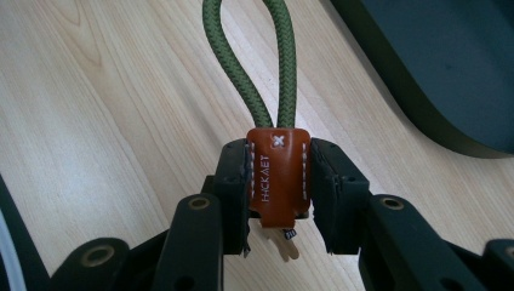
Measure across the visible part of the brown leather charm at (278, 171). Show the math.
Physical span ≈ 3.5 cm
Edge pixels: (278, 129), (278, 227)
Apparent span = 227 − 129 = 98 px
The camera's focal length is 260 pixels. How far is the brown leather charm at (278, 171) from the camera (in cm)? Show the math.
Distance = focal length × physical span / apparent span = 260 × 3.5 / 98 = 9.3 cm
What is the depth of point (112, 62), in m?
0.203
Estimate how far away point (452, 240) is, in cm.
18.6
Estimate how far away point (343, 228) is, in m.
0.076
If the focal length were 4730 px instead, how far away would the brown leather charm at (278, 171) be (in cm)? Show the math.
Distance = focal length × physical span / apparent span = 4730 × 3.5 / 98 = 168.9 cm
